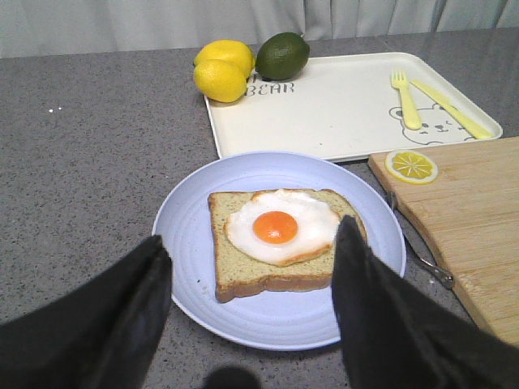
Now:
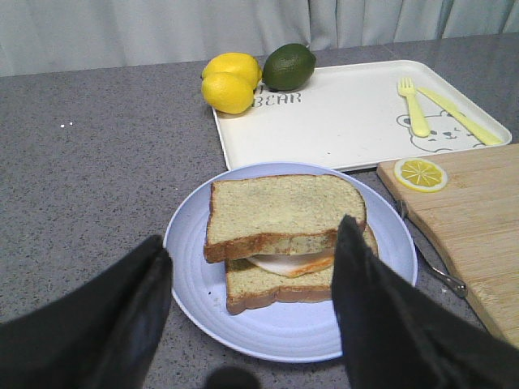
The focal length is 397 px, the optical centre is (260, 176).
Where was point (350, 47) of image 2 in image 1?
[344, 38]
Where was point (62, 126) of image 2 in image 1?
[51, 110]
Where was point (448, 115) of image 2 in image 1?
[441, 108]
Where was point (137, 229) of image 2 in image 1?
[126, 216]
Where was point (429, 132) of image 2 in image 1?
[421, 125]
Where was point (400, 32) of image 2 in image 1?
[394, 25]
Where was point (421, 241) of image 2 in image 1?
[410, 233]
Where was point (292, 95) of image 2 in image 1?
[285, 84]
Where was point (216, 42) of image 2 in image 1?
[209, 29]
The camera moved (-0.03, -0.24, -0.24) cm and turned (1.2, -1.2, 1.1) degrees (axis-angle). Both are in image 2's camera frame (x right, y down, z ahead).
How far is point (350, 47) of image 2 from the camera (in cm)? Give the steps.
In image 1: (344, 38)
Lens distortion: small
With the camera's turn undone = (344, 38) rotated by (-1.2, 1.2, -1.1) degrees = (350, 45)
Shift in y = 45 - 47 = -2 px, too small to triangulate
Depth by eye ≈ 78.2 cm
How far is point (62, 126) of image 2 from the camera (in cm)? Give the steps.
In image 1: (51, 110)
Lens distortion: small
With the camera's turn undone = (51, 110) rotated by (-1.2, 1.2, -1.1) degrees = (61, 123)
Shift in y = 123 - 126 = -3 px, too small to triangulate
Depth by eye ≈ 56.0 cm
